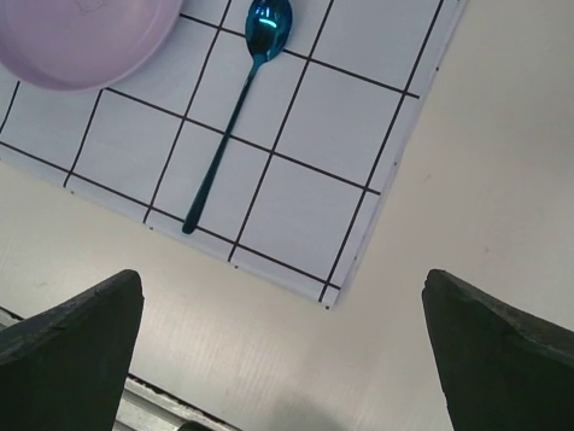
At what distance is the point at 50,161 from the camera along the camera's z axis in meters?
0.43

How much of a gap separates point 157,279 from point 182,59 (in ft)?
0.63

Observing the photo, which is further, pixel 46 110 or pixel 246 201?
pixel 46 110

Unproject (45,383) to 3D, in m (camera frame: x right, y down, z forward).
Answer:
(-0.046, 0.032, 0.088)

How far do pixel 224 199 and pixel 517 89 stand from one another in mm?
248

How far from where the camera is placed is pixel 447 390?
0.13 meters

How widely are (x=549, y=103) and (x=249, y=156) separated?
0.24 m

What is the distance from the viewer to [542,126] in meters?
0.36

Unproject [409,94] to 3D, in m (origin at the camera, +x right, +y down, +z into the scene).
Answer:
(0.097, -0.096, 0.376)

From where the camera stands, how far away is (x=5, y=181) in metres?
0.43

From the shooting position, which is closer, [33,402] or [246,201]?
[33,402]

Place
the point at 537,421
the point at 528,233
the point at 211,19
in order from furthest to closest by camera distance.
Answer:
the point at 211,19 → the point at 528,233 → the point at 537,421

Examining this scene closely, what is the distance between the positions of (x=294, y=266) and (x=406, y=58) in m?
0.19

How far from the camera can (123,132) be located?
1.361ft

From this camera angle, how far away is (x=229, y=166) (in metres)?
0.40

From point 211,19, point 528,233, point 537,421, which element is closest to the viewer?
point 537,421

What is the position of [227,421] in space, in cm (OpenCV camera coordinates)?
(-5.1, 17.5, 39.4)

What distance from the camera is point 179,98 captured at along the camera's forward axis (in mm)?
407

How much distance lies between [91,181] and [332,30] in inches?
9.67

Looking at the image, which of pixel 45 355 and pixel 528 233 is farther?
pixel 528 233

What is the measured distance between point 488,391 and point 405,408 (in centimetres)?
29.6

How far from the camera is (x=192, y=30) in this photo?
40.7 cm

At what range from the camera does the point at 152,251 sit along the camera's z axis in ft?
1.34
